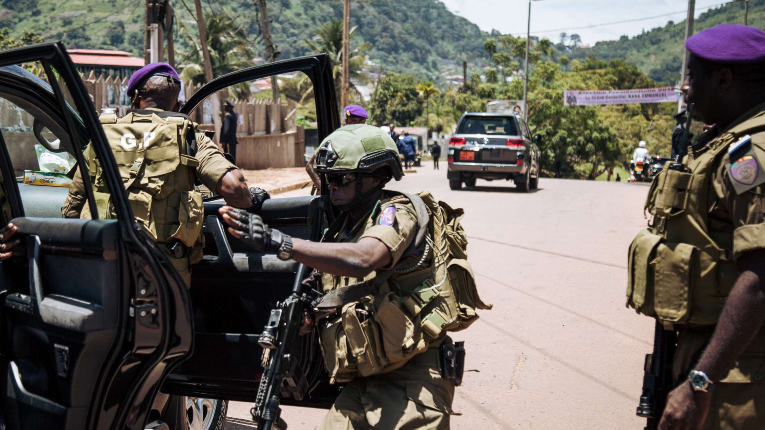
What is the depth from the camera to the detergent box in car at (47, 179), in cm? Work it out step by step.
Opposite edges: (23, 176), (71, 181)
Real size across the line of sight ≈ 29.5 cm
Apparent size = sqrt((71 - 23)^2 + (181 - 176)^2) = 48 px
Focal length ≈ 720 px
Depth = focal length * real size / apparent size = 720 * 29.5 / 48 = 442.5 cm
